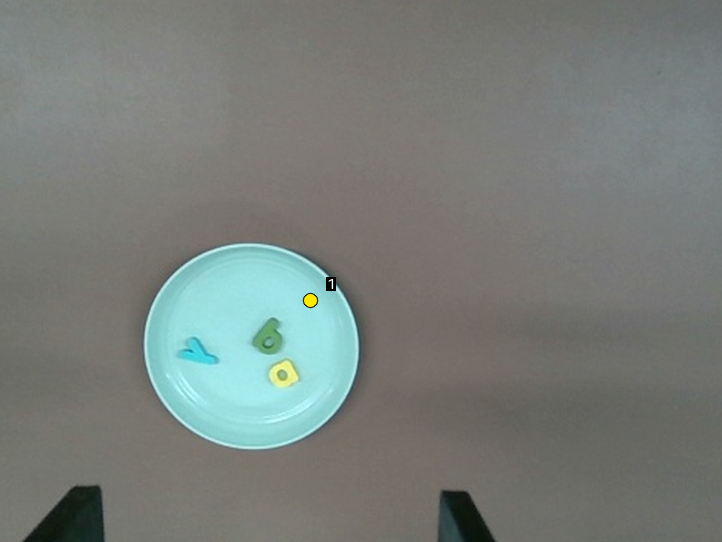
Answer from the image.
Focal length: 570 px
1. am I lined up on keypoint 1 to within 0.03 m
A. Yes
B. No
A. Yes
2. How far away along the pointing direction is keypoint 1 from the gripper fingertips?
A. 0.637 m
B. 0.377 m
B. 0.377 m
